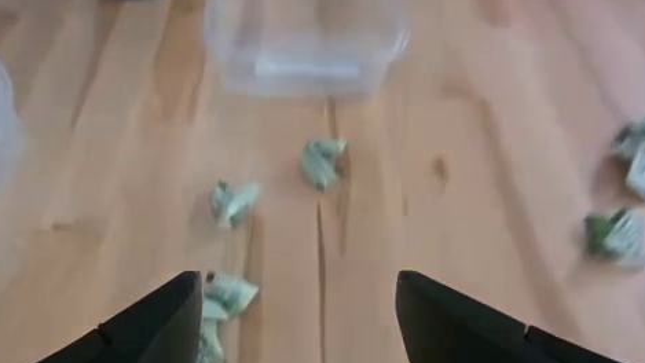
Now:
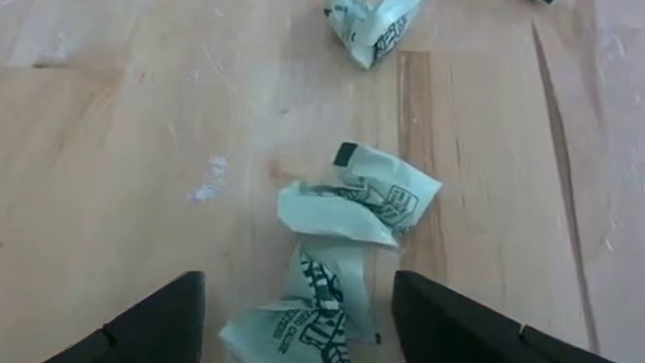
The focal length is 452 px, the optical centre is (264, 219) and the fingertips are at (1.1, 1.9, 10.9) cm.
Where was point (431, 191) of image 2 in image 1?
[252, 292]
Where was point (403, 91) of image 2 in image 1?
[249, 238]
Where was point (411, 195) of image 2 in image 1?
[242, 295]
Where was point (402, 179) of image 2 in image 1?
[238, 287]
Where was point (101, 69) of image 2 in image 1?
[91, 230]
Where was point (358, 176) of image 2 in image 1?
[217, 287]
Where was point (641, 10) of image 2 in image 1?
[372, 192]
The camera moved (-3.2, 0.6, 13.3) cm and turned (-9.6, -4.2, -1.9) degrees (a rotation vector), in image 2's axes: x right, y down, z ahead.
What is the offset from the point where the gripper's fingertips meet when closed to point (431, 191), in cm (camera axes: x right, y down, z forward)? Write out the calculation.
Match in image 1: (252, 292)
Lens distortion: small
Without the rotation = (252, 292) rotated by (9.6, 4.2, 1.9) degrees = (284, 216)
Disparity in x = 284 - 431 = -147 px
Pixels from centre = 284 - 264 = 20 px
Depth = (focal length * move right - pixels from centre * move ahead) / disparity = (452 * (-3.2) - 20 * 13.3) / (-147) = (-1446.4 - 266) / (-147) = -1712.4 / (-147) = 11.6 cm
Right of the camera = (x - centre x) * depth / focal length = (431 - 264) * 11.6 / 452 = 4.3 cm
Down from the camera = (y - centre y) * depth / focal length = (191 - 219) * 11.6 / 452 = -0.7 cm
Offset = (right, down, depth) - fingertips = (4.3, -0.7, 11.6) - (1.1, 1.9, 10.9) = (3.2, -2.6, 0.7) cm
Would closing now pinch that exact spot? no
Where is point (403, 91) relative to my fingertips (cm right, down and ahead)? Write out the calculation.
Match in image 1: (249, 238)
Lens distortion: small
Without the rotation = (249, 238) rotated by (9.6, 4.2, 1.9) degrees = (283, 162)
Disparity in x = 283 - 403 = -120 px
Pixels from centre = 283 - 264 = 19 px
Depth = (focal length * move right - pixels from centre * move ahead) / disparity = (452 * (-3.2) - 19 * 13.3) / (-120) = (-1446.4 - 252.7) / (-120) = -1699.1 / (-120) = 14.2 cm
Right of the camera = (x - centre x) * depth / focal length = (403 - 264) * 14.2 / 452 = 4.4 cm
Down from the camera = (y - centre y) * depth / focal length = (91 - 219) * 14.2 / 452 = -4.0 cm
Offset = (right, down, depth) - fingertips = (4.4, -4.0, 14.2) - (1.1, 1.9, 10.9) = (3.3, -5.9, 3.3) cm
Would closing now pinch that exact spot? no
